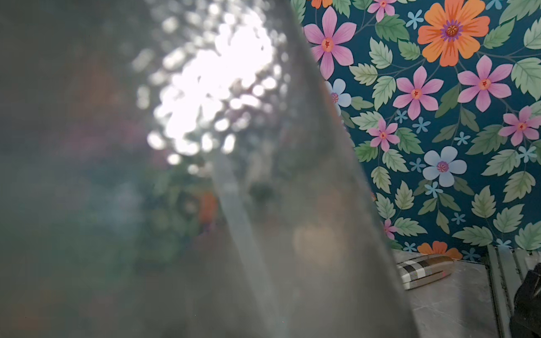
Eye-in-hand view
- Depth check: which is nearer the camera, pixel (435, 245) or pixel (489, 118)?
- pixel (489, 118)
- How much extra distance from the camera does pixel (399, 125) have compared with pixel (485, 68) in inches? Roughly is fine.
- around 4 in
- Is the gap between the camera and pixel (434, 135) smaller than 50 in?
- yes
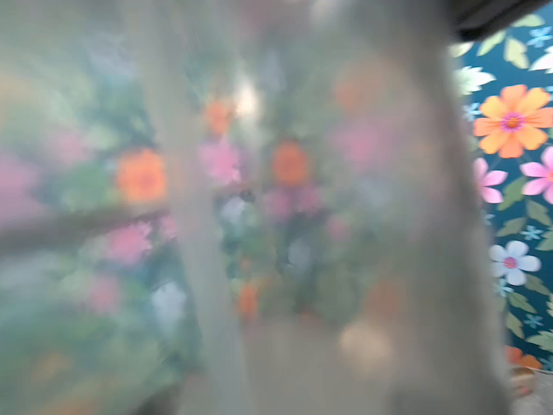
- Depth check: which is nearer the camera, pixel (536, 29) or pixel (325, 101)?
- pixel (325, 101)
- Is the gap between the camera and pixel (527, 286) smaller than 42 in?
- yes
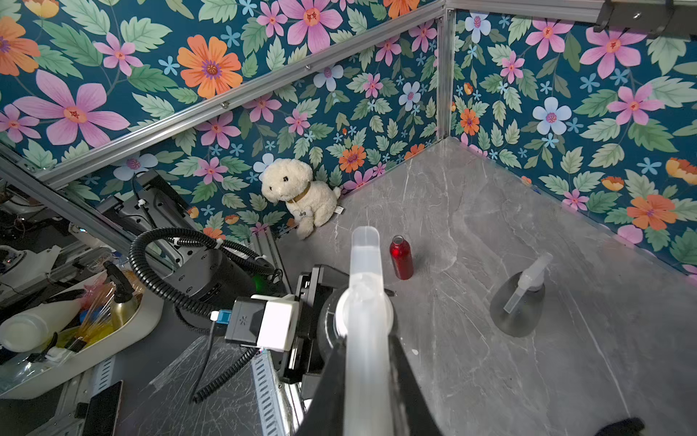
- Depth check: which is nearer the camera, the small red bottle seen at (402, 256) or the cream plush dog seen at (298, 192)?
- the small red bottle
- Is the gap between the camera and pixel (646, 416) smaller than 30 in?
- yes
